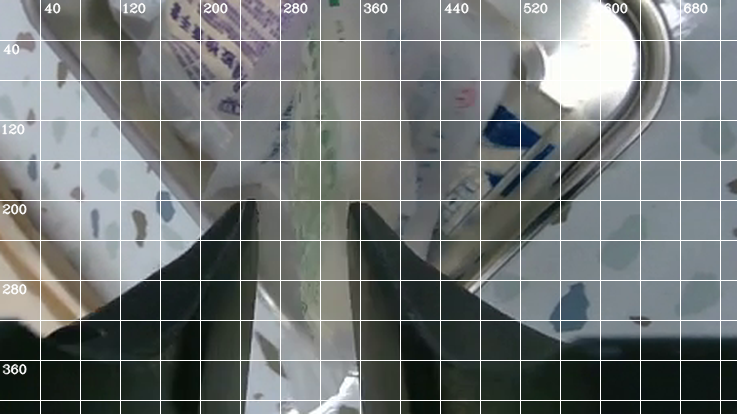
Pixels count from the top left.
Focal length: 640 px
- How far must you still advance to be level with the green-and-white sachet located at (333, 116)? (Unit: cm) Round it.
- 3 cm
